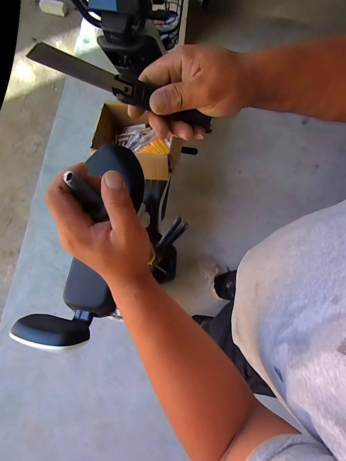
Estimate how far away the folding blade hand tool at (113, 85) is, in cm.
26.4
